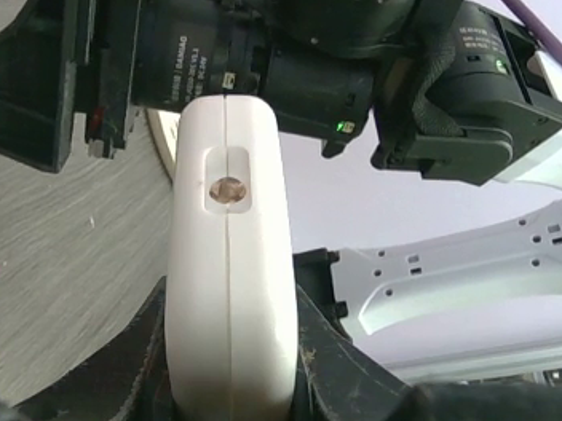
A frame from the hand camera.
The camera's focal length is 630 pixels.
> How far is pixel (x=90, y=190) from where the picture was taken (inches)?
17.6in
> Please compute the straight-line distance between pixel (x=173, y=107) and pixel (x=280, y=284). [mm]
205mm
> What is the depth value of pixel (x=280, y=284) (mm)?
89mm
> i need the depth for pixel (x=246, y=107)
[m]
0.113m
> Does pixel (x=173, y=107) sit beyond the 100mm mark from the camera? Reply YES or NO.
YES
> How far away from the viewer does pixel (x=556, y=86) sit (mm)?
315mm
